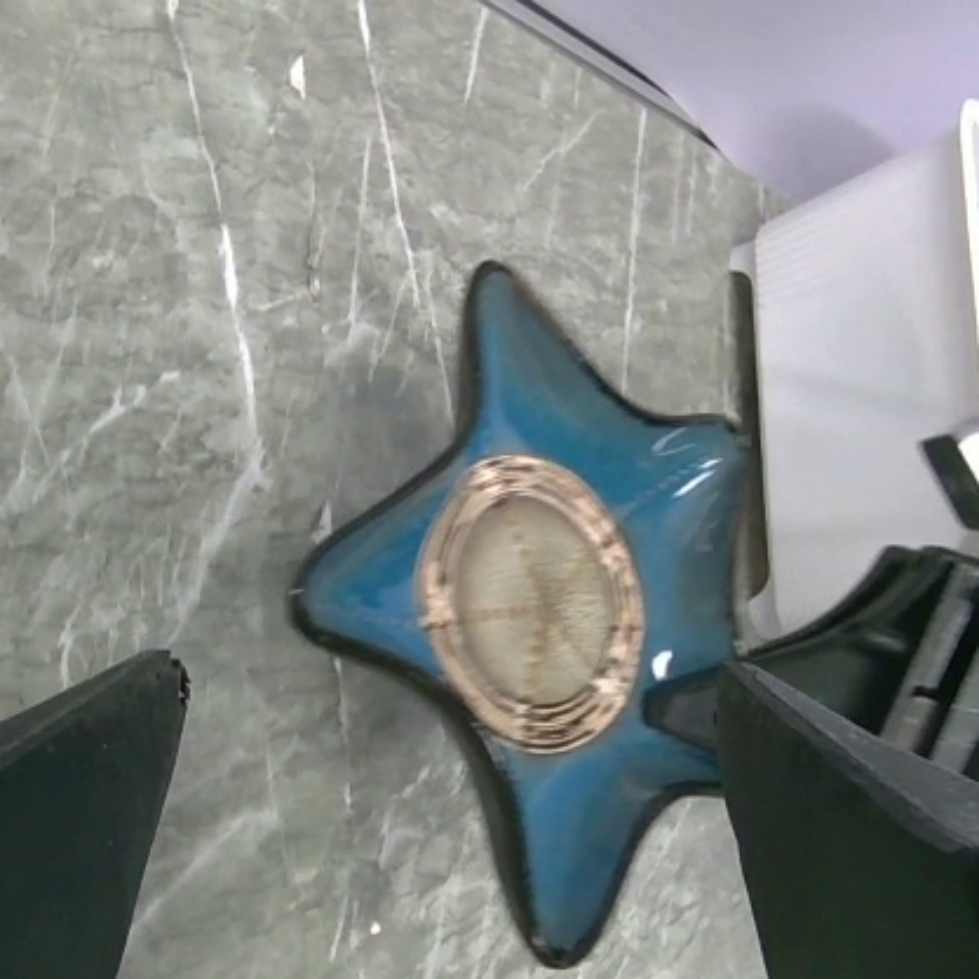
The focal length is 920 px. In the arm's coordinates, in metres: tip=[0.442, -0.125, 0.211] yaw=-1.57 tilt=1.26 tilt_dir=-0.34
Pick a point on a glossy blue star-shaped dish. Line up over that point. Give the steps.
Glossy blue star-shaped dish: pixel (569, 811)
Where the gripper would land: (13, 725)
Offset right in the image ≈ 0.140 m
Offset up in the image ≈ -0.024 m
Image right, in the arm's axes = (cos(yaw), sin(yaw)) = (cos(-1.57), sin(-1.57)) = (0.001, -1.000)
Image up, in the arm's axes = (-sin(yaw), cos(yaw)) = (1.000, 0.001)
Move = offset right × image right + offset up × image up = 0.140 × (0.001, -1.000) + (-0.024) × (1.000, 0.001) = (-0.024, -0.140) m
Goal = tip + move = (0.442, -0.125) + (-0.024, -0.140) = (0.418, -0.265) m
Length of the move = √((-0.024)² + (-0.140)²) = 0.142 m
Already lined up (within 0.02 m)? 0.142 ≥ 0.02, so no
